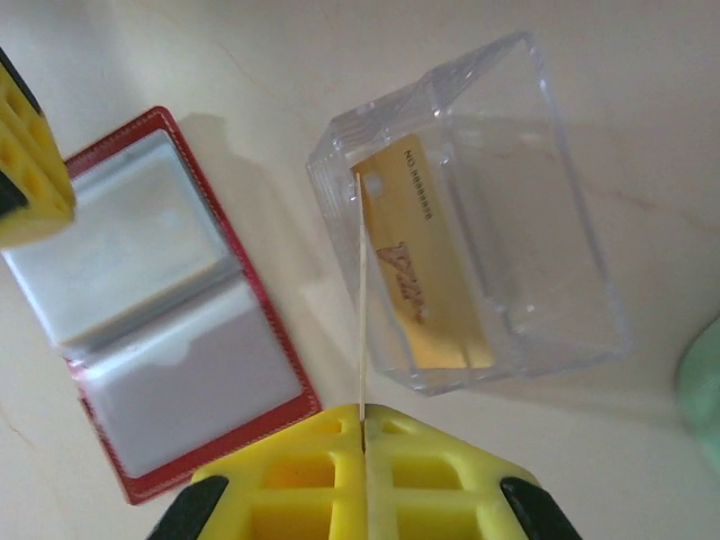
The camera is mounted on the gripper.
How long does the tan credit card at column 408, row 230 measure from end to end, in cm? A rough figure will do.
roughly 8cm
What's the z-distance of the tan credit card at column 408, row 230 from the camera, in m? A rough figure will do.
roughly 0.16m
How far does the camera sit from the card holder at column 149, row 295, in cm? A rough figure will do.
roughly 20cm
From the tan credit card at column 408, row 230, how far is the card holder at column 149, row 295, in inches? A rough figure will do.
roughly 5in
